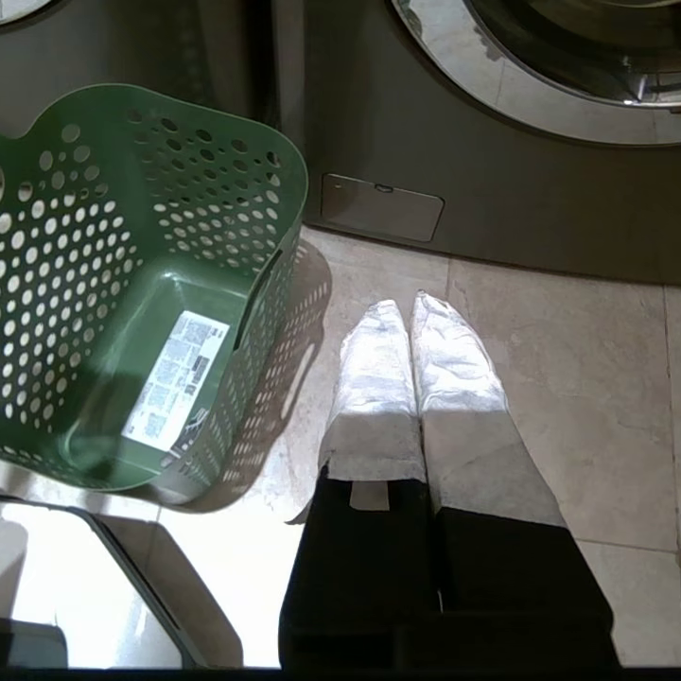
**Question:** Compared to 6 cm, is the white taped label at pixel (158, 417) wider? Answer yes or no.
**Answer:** yes

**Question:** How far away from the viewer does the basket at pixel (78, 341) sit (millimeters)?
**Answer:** The camera is 777 mm from the basket at pixel (78, 341).

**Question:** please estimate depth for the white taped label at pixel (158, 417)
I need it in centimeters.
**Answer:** Looks like 81.5 cm.

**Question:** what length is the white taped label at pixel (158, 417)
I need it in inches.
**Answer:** It's about 7.6 in long.

